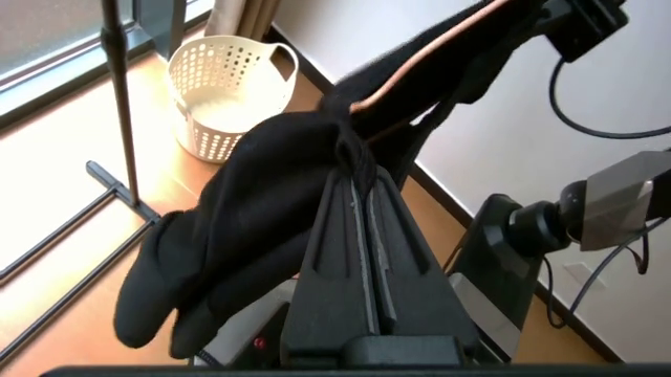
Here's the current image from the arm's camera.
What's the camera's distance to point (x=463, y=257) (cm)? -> ~55.8 centimeters
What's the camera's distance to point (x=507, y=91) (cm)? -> ~124.0 centimeters
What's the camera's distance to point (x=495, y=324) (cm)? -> ~52.1 centimeters
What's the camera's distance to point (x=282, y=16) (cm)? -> ~148.6 centimeters
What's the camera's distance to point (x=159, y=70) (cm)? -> ~136.3 centimeters
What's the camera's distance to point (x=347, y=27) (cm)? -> ~138.4 centimeters
